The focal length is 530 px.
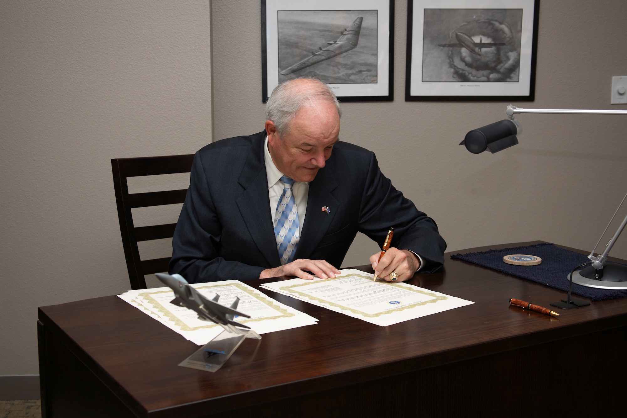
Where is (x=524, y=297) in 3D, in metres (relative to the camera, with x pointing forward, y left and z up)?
(1.42, -0.57, -0.24)

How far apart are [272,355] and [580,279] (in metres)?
1.03

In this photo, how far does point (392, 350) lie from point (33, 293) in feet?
7.47

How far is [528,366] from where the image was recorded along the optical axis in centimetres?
120

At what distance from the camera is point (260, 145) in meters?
1.97

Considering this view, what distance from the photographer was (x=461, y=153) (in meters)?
3.21

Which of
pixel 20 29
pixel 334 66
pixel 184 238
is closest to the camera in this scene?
pixel 184 238

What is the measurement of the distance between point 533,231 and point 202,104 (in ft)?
7.24

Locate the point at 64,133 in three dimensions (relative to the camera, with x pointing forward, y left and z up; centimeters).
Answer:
(257, 121, 37)

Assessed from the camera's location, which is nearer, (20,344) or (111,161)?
(111,161)

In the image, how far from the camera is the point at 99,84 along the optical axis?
8.41ft

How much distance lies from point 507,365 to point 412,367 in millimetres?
286

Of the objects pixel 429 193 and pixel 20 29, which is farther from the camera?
pixel 429 193

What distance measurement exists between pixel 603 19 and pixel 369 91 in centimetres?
155

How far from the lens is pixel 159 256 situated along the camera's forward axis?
276 centimetres

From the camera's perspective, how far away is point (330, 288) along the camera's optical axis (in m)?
1.48

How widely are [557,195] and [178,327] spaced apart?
2.92 meters

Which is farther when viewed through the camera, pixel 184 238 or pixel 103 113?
pixel 103 113

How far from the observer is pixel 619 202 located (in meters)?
3.45

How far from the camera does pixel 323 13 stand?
2922 mm

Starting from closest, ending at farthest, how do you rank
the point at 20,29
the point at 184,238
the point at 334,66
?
the point at 184,238 < the point at 20,29 < the point at 334,66

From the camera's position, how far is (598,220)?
3439mm

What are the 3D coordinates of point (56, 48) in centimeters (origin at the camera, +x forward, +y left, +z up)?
(252, 123, 77)
